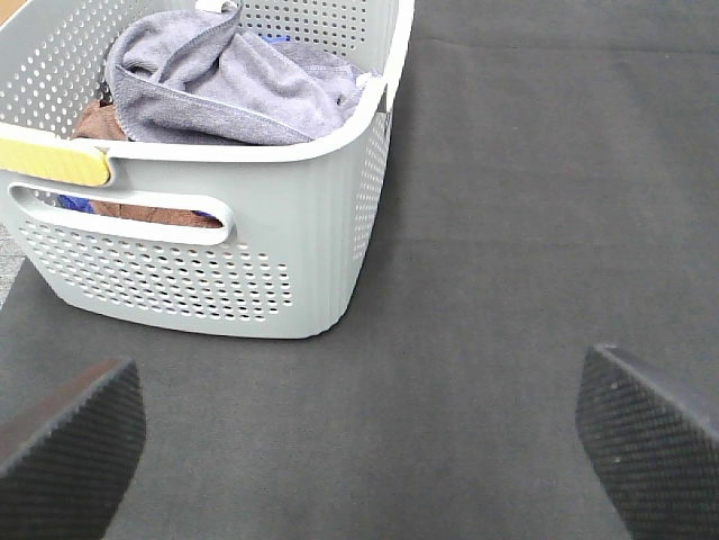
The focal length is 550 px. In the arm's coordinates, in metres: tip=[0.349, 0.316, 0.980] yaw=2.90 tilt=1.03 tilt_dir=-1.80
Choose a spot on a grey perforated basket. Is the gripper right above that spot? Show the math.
Grey perforated basket: pixel (224, 270)
Where the gripper would land: below the picture
Error right in the picture ≈ -0.078 m
Error up in the picture ≈ 0.142 m
Picture right, in the arm's axes = (cos(yaw), sin(yaw)) = (cos(2.90), sin(2.90)) = (-0.971, 0.239)
Picture up, in the arm's axes = (-sin(yaw), cos(yaw)) = (-0.239, -0.971)
Move = error right × picture right + error up × picture up = -0.078 × (-0.971, 0.239) + 0.142 × (-0.239, -0.971) = (0.042, -0.157) m
New position = tip + move = (0.349, 0.316) + (0.042, -0.157) = (0.391, 0.159) m
Distance to move = √(0.042² + (-0.157)²) = 0.163 m
Lined up (within 0.02 m)? 0.163 ≥ 0.02, so no
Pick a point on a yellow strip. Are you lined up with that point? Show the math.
Yellow strip: pixel (57, 161)
Where the gripper would land: below the picture
Error right in the picture ≈ -0.136 m
Error up in the picture ≈ 0.139 m
Picture right, in the arm's axes = (cos(yaw), sin(yaw)) = (cos(2.90), sin(2.90)) = (-0.971, 0.239)
Picture up, in the arm's axes = (-sin(yaw), cos(yaw)) = (-0.239, -0.971)
Move = error right × picture right + error up × picture up = -0.136 × (-0.971, 0.239) + 0.139 × (-0.239, -0.971) = (0.099, -0.167) m
New position = tip + move = (0.349, 0.316) + (0.099, -0.167) = (0.448, 0.149) m
Distance to move = √(0.099² + (-0.167)²) = 0.194 m
Lined up (within 0.02 m)? 0.194 ≥ 0.02, so no
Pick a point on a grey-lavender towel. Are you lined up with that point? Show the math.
Grey-lavender towel: pixel (224, 84)
Where the gripper would land: below the picture
Error right in the picture ≈ -0.121 m
Error up in the picture ≈ 0.384 m
Picture right, in the arm's axes = (cos(yaw), sin(yaw)) = (cos(2.90), sin(2.90)) = (-0.971, 0.239)
Picture up, in the arm's axes = (-sin(yaw), cos(yaw)) = (-0.239, -0.971)
Move = error right × picture right + error up × picture up = -0.121 × (-0.971, 0.239) + 0.384 × (-0.239, -0.971) = (0.026, -0.402) m
New position = tip + move = (0.349, 0.316) + (0.026, -0.402) = (0.375, -0.086) m
Distance to move = √(0.026² + (-0.402)²) = 0.403 m
Lined up (within 0.02 m)? 0.403 ≥ 0.02, so no
